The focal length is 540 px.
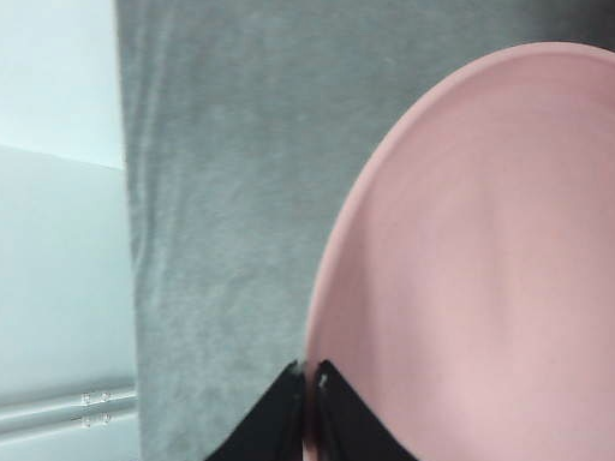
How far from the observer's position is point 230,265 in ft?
1.61

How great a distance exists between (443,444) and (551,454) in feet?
0.14

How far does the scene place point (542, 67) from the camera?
165mm

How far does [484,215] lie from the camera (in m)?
0.17

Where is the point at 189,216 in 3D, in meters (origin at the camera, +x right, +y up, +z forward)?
(-0.114, 0.013, 0.528)

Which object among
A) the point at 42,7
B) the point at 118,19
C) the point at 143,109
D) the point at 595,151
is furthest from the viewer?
the point at 42,7

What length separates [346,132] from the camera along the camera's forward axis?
42.8 centimetres

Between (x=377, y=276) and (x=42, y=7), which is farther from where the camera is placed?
(x=42, y=7)

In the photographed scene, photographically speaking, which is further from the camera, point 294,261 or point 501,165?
point 294,261

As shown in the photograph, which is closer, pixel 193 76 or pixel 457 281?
pixel 457 281

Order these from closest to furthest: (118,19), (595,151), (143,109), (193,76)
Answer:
(595,151), (193,76), (143,109), (118,19)

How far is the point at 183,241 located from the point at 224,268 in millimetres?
62

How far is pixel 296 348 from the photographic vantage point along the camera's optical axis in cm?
44.2

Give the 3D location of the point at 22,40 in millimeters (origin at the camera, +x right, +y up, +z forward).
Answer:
(-371, 248, 725)

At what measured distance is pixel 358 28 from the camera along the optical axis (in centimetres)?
42.8

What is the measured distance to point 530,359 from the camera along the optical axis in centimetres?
17.4

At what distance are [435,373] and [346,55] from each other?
32.6 centimetres

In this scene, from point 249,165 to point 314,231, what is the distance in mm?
94

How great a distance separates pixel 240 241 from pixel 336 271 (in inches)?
13.74

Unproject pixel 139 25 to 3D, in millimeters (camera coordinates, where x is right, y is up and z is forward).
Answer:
(-180, 220, 598)

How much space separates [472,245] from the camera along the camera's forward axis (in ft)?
0.55

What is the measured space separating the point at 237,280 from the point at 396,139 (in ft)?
1.15

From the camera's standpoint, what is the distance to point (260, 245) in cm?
47.2
